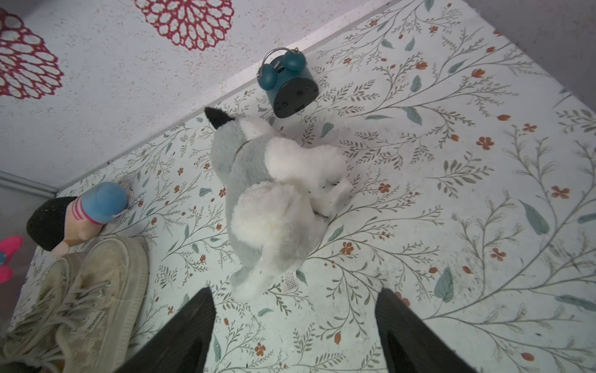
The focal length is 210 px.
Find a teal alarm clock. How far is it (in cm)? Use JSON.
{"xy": [284, 78], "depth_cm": 32.5}
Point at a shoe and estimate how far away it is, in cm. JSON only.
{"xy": [100, 307], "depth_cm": 31.2}
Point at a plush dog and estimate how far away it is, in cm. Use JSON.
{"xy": [288, 185], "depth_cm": 19.7}
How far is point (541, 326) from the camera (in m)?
0.186
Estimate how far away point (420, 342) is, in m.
0.065
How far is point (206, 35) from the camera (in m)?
0.434
